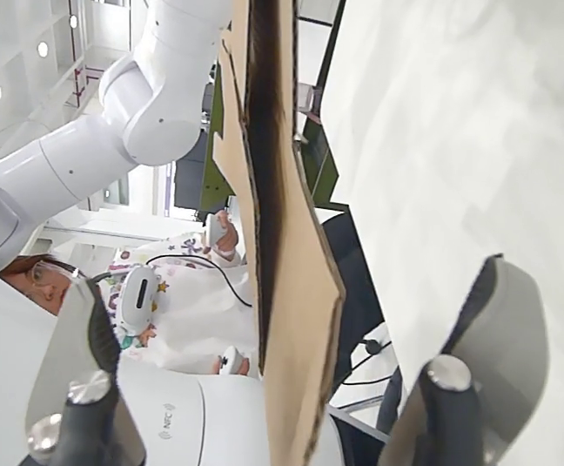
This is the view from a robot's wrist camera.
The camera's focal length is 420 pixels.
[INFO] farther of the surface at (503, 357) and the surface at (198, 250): the surface at (198, 250)
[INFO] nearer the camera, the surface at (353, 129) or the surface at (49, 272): the surface at (353, 129)
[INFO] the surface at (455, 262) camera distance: 30 centimetres
